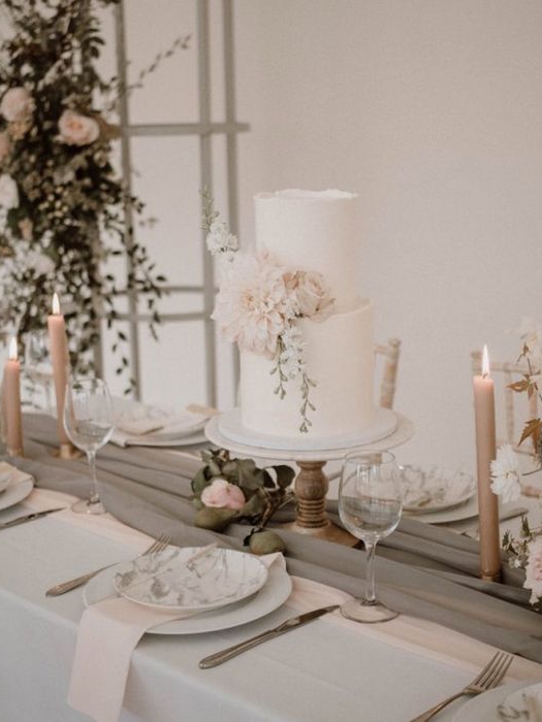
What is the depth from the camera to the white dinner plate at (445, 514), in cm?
178.9
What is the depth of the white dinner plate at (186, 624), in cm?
141.5
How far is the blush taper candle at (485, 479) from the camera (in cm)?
150.0
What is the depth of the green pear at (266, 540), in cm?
159.5
